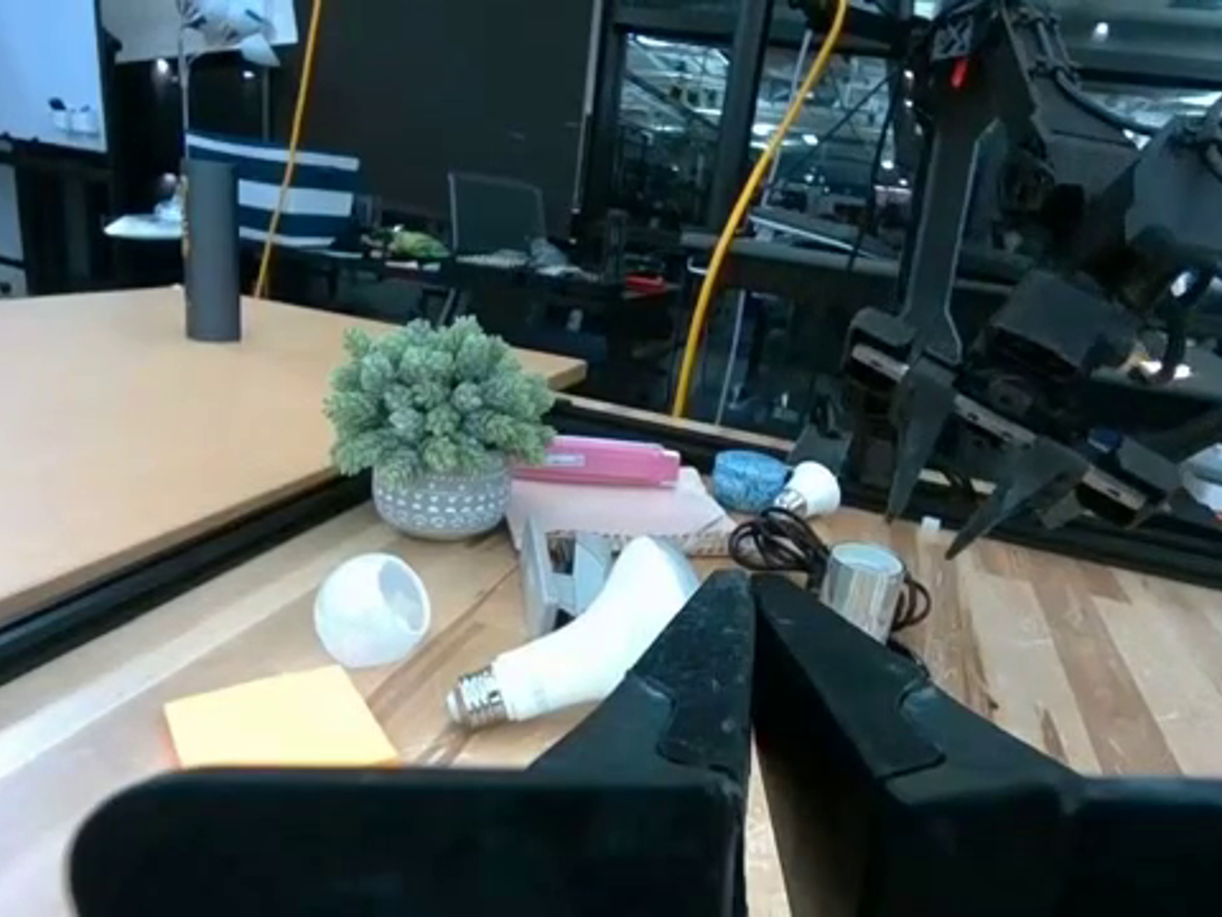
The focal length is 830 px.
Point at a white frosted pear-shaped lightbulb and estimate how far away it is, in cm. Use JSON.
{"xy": [563, 671], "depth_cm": 38.2}
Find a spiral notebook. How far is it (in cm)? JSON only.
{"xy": [622, 513], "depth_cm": 62.8}
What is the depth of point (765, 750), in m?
0.093
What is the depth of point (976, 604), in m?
0.580
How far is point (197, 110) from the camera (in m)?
3.489
